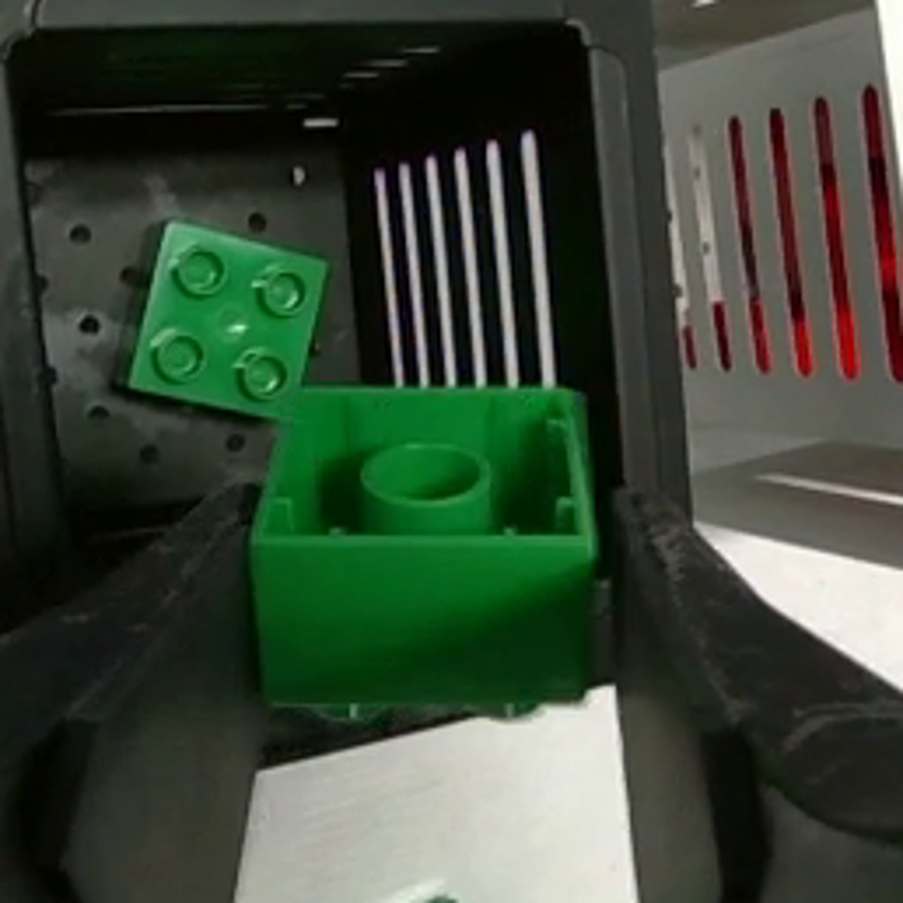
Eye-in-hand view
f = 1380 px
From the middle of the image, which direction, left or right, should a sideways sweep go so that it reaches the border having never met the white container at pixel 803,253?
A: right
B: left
B
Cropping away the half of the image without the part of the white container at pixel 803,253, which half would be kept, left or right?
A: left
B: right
B
